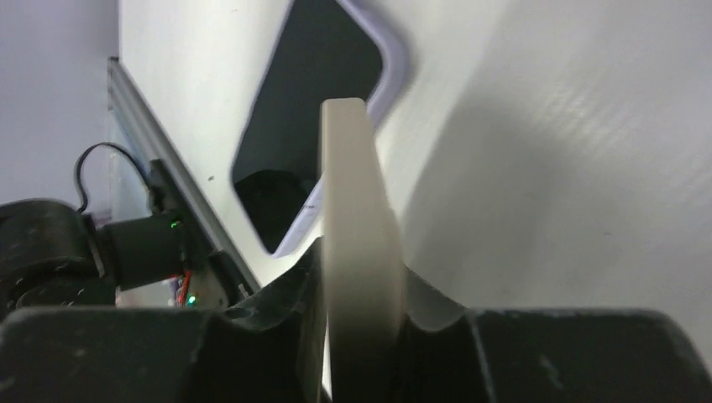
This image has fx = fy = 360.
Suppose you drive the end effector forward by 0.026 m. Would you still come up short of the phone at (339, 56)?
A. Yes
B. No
A
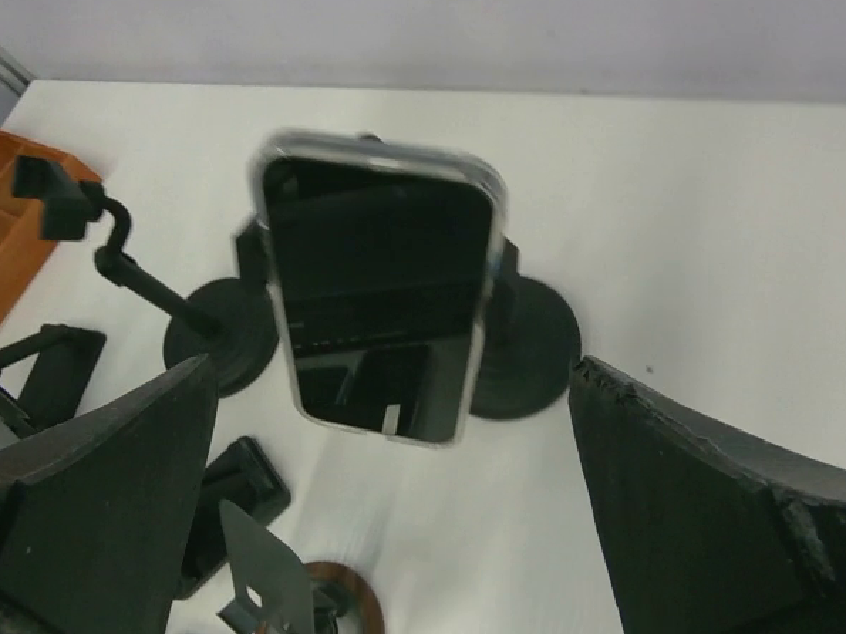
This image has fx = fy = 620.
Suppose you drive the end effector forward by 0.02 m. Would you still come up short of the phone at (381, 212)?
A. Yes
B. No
A
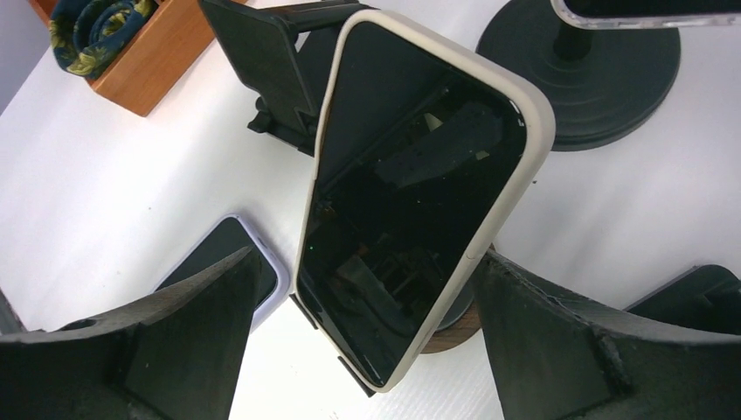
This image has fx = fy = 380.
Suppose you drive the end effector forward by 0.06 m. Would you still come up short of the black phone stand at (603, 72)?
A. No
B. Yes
B
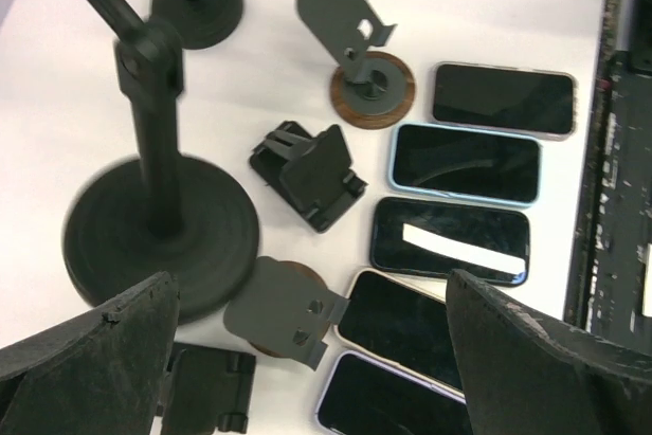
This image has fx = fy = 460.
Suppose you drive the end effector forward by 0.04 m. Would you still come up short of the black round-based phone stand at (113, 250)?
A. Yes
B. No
A
